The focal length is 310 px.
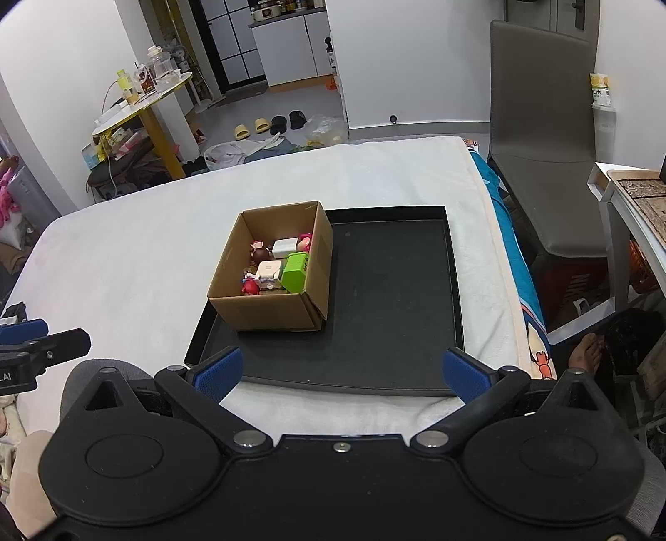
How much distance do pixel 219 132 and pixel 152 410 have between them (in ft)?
7.784

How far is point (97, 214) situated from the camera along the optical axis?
0.872 meters

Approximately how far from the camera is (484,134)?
1469mm

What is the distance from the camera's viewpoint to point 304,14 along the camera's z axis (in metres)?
1.747

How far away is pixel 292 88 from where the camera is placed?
2271 mm

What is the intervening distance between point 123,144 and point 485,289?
1.776m

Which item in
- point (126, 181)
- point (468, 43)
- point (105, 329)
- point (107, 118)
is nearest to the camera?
point (105, 329)

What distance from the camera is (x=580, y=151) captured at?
2.217 feet

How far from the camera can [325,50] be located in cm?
200.9

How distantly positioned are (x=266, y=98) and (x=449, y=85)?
159.9 centimetres

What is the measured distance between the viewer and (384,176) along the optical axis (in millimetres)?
657

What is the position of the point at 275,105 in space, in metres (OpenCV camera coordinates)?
(-0.517, -1.328, 2.093)

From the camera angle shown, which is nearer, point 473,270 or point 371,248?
point 473,270

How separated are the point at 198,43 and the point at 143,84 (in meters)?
1.869

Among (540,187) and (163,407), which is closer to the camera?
(163,407)

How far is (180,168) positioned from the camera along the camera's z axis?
1.308 meters

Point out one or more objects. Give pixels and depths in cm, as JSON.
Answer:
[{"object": "black tray", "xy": [396, 291], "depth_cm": 47.3}]

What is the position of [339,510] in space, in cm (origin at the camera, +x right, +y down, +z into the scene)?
(0.0, 3.7, 3.9)
